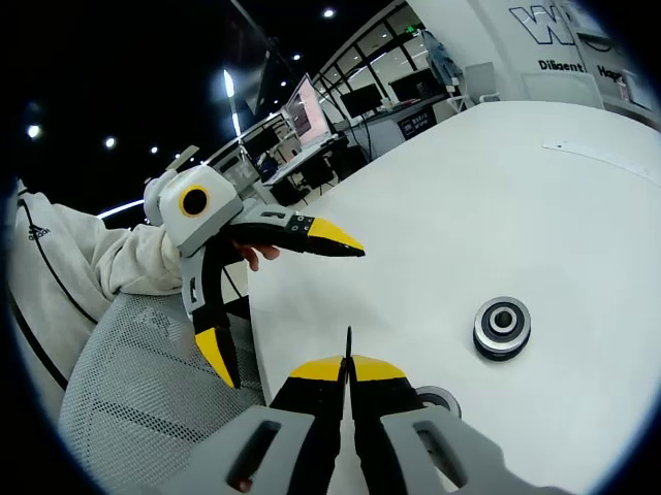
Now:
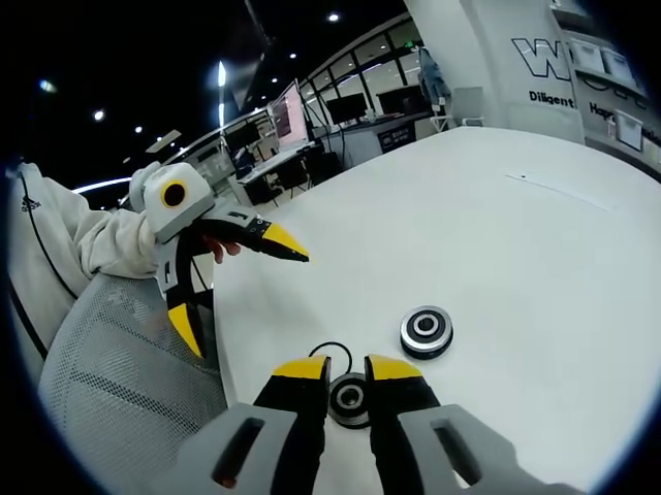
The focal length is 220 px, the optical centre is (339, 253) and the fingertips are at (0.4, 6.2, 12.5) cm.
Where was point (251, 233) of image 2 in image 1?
[293, 232]
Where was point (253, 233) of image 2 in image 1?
[296, 231]
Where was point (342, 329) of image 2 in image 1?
[406, 328]
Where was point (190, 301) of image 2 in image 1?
[219, 323]
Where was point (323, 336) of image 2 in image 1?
[390, 336]
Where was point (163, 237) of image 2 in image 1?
[188, 250]
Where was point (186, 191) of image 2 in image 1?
[208, 196]
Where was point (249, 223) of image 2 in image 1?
[288, 221]
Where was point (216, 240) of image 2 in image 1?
[249, 246]
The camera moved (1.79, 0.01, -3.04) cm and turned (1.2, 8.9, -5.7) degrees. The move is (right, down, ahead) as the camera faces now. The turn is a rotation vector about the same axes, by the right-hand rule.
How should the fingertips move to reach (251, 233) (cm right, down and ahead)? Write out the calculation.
Same point in image 1: (293, 232)
Lens distortion: small
Corrected for the turn = (293, 232) rotated by (-1.2, -8.9, 5.7) degrees = (258, 229)
Disparity in x = 258 - 251 = 7 px, too small to triangulate
Depth ~ 19.6 cm
Right of the camera ~ -8.4 cm
Down from the camera ~ -1.9 cm
Offset = (right, down, depth) - fingertips = (-8.4, -1.9, 19.6) - (0.4, 6.2, 12.5) = (-8.8, -8.1, 7.1) cm
Would the fingertips close on that exact spot? no
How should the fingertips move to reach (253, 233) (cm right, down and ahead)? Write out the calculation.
Same point in image 1: (296, 231)
Lens distortion: small
Corrected for the turn = (296, 231) rotated by (-1.2, -8.9, 5.7) degrees = (262, 229)
Disparity in x = 262 - 253 = 9 px, too small to triangulate
Depth ~ 19.6 cm
Right of the camera ~ -8.1 cm
Down from the camera ~ -1.9 cm
Offset = (right, down, depth) - fingertips = (-8.1, -1.9, 19.6) - (0.4, 6.2, 12.5) = (-8.5, -8.1, 7.1) cm
Would the fingertips close on that exact spot? no
